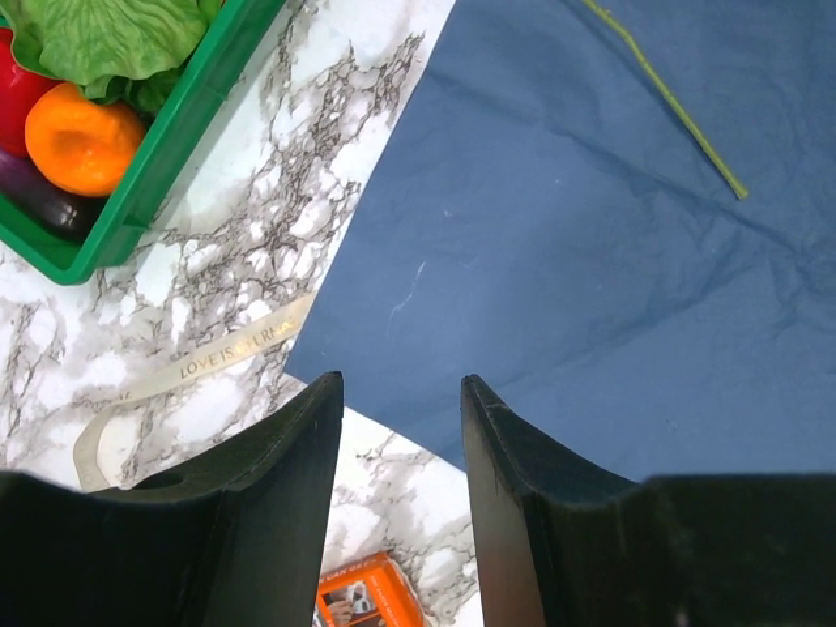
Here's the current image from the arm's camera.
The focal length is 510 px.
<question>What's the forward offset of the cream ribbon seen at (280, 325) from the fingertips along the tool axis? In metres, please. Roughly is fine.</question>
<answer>The gripper's remaining advance to be level with the cream ribbon seen at (280, 325) is 0.19 m.</answer>
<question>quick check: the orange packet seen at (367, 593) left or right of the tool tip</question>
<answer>The side of the gripper that the orange packet seen at (367, 593) is on is the left.</answer>
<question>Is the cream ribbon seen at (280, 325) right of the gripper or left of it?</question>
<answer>The cream ribbon seen at (280, 325) lies to the gripper's left.</answer>
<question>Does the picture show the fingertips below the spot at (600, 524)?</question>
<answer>No.</answer>
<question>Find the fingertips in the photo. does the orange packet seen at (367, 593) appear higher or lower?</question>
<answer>In the photo, the orange packet seen at (367, 593) appears lower than the fingertips.</answer>
